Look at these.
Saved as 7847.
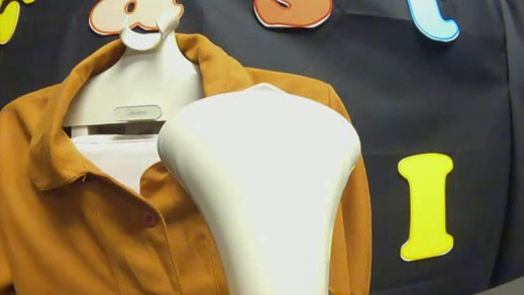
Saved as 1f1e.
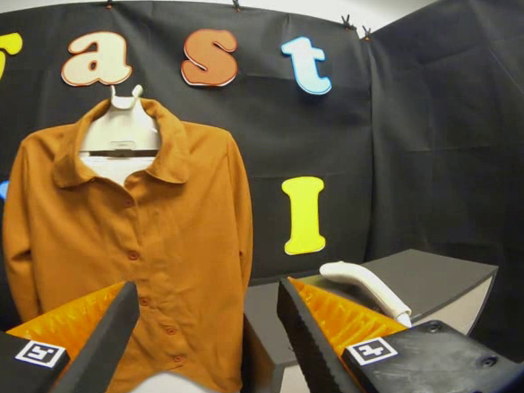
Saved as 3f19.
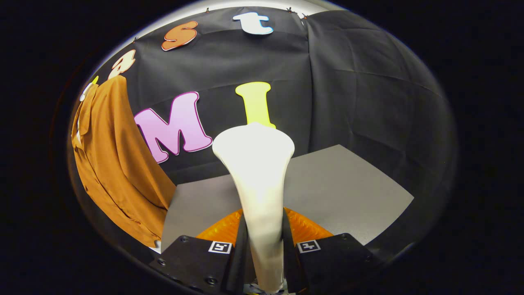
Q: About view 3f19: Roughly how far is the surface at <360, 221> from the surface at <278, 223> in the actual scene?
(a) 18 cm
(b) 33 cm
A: a
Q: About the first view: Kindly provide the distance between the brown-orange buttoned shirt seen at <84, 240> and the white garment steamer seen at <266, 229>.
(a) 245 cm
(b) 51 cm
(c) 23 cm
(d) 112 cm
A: c
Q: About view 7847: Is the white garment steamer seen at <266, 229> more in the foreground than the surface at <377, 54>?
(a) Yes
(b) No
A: a
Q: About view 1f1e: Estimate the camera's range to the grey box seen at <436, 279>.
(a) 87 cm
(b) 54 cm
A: b
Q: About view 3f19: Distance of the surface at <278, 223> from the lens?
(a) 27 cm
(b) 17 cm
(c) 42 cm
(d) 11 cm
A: d
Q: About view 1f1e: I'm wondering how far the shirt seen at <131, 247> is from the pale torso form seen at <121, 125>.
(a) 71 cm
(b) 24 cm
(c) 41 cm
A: b
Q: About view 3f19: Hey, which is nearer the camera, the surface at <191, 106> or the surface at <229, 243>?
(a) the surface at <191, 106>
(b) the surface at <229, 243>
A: b
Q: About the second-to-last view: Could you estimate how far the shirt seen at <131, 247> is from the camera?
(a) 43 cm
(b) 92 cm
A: a
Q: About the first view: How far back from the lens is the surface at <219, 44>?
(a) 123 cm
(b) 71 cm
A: b
